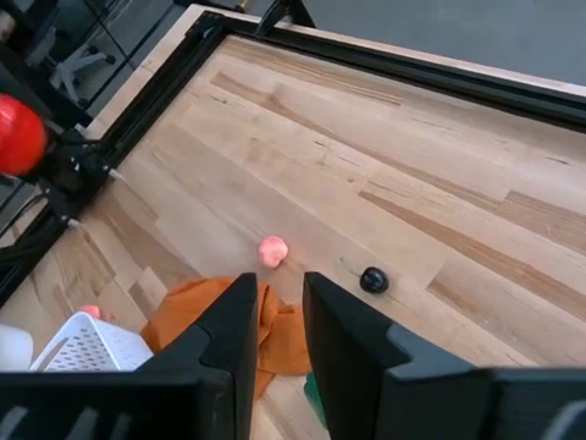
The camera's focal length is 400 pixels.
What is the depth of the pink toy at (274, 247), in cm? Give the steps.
Physical size ≈ 3.2 cm
Opposite edges: (261, 261), (283, 240)
Size in the image = sqrt((283 - 261)^2 + (261 - 240)^2) = 30 px
Depth = focal length * physical size / size in the image = 400 * 3.2 / 30 = 42.7 cm
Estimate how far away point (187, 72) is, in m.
0.68
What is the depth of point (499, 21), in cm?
143.5
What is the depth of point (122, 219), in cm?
60.6
